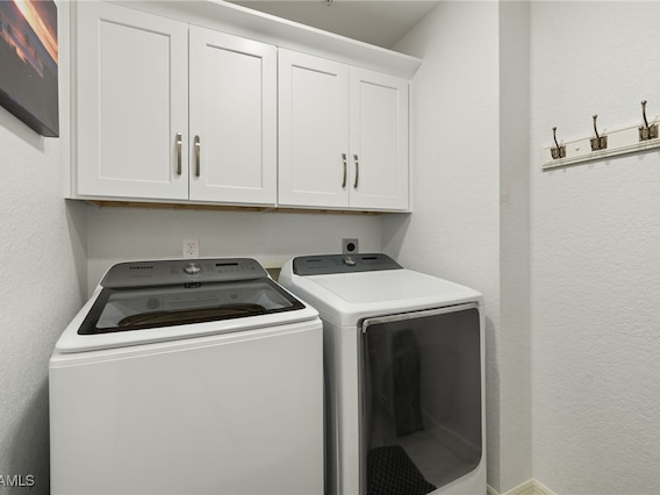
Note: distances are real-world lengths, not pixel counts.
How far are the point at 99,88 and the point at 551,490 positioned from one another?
275 centimetres

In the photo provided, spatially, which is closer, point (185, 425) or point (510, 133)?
point (185, 425)

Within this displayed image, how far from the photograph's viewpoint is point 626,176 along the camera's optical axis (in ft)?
4.04

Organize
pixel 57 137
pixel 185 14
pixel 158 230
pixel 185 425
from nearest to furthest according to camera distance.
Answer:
pixel 185 425
pixel 57 137
pixel 185 14
pixel 158 230

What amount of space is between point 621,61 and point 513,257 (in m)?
0.88

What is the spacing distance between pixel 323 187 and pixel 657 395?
5.42ft

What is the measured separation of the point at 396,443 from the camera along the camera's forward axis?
1179mm

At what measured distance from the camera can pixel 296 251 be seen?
1.99 m

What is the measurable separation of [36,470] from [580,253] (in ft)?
7.29

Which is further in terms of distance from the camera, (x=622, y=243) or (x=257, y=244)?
(x=257, y=244)

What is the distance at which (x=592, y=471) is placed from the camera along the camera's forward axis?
4.40ft

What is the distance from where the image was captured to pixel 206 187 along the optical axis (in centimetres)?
143

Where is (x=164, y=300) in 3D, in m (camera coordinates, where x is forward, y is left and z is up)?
(1.16, 0.64, -0.20)

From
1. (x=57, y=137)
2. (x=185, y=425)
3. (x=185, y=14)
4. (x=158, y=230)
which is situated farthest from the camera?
(x=158, y=230)

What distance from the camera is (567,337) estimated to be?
1422 mm

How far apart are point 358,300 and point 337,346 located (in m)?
0.20

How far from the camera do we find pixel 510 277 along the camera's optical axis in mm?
1490

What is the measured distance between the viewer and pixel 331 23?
1896mm

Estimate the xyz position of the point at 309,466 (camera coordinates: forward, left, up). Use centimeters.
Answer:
(107, 7, -77)

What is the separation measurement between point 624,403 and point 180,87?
7.59ft

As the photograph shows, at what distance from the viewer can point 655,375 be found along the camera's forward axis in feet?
3.84

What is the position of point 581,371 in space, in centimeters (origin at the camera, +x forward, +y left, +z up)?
(138, -113, -56)
